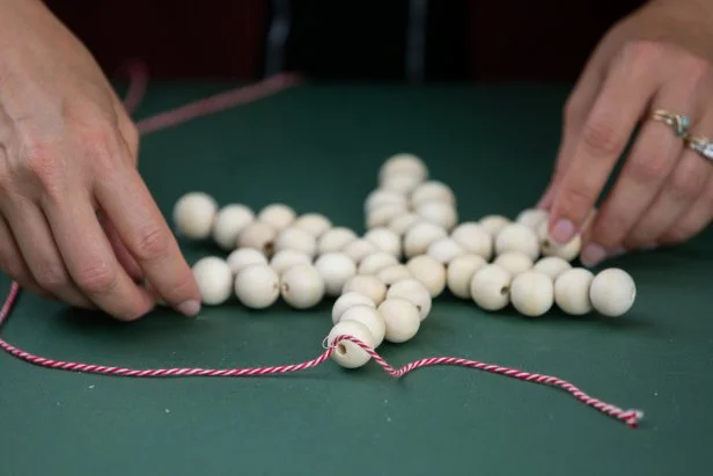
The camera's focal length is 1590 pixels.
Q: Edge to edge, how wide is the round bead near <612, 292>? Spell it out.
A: Two centimetres
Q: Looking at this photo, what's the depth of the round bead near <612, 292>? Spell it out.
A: Sixty-five centimetres
